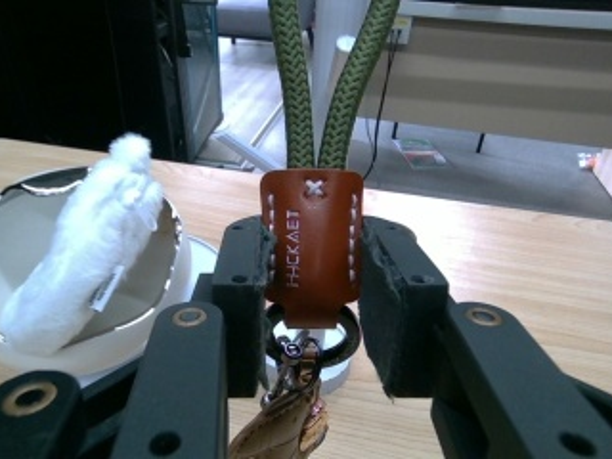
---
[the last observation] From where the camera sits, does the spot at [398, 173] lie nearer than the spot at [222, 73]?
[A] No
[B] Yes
[B]
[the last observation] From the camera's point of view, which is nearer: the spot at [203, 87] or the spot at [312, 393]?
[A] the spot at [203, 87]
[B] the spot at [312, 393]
[B]
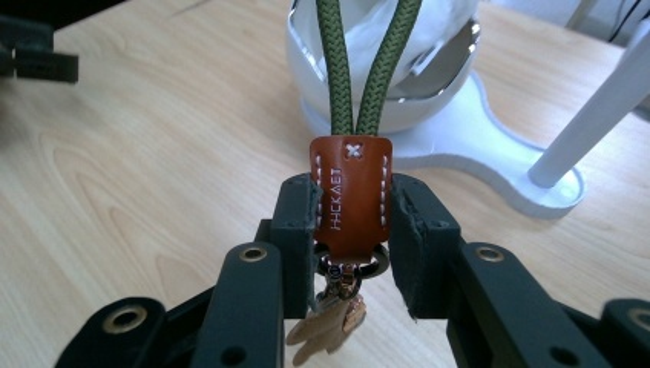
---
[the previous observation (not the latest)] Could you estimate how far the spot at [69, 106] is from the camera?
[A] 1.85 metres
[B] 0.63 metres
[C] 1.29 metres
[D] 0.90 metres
[C]
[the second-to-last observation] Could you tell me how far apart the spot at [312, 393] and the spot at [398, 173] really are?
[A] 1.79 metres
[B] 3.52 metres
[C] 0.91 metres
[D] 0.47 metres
[A]
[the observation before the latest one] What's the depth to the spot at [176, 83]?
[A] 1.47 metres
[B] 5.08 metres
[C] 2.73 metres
[A]
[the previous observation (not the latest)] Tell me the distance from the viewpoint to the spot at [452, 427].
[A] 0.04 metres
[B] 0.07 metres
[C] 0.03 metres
[B]
